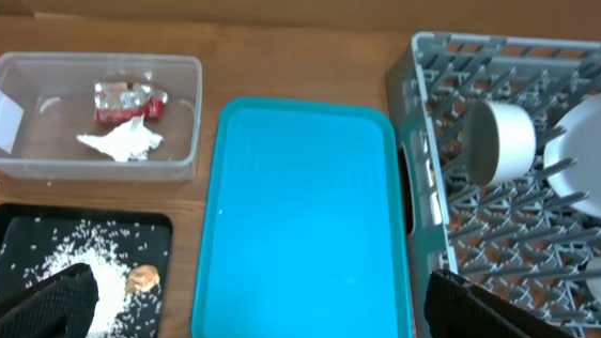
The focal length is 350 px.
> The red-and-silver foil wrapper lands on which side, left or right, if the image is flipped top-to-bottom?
left
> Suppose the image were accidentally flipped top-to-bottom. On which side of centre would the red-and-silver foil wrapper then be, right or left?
left
